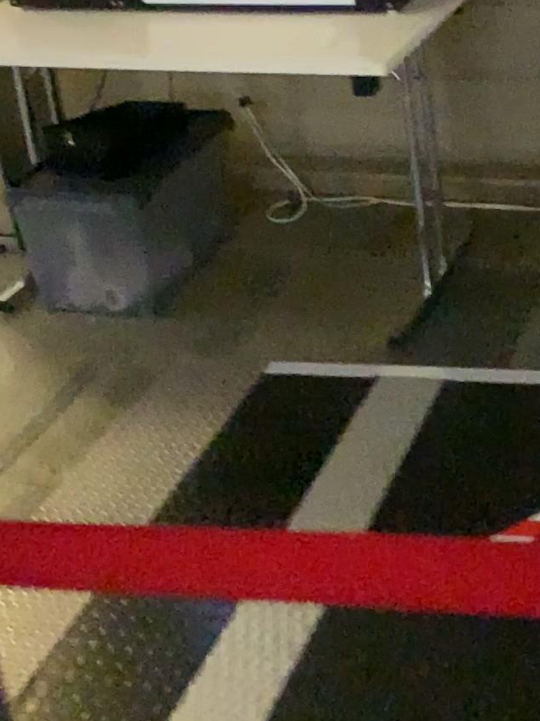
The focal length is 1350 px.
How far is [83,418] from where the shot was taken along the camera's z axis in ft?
9.69

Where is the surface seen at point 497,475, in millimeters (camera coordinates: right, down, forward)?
(407, 206, 2430)

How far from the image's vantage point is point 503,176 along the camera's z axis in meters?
3.72

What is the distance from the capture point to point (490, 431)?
8.48 feet

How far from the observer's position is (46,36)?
3.11 metres

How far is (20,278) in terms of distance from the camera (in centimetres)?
355

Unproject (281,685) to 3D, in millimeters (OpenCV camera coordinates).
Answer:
(20, 482, 2101)

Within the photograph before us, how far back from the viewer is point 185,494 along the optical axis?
2631 millimetres

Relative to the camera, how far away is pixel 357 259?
3.47 metres

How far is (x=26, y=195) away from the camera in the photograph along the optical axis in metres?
3.36

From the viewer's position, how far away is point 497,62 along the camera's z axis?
3797 mm

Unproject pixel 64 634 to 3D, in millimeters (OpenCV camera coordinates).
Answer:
(-334, 446, 2338)
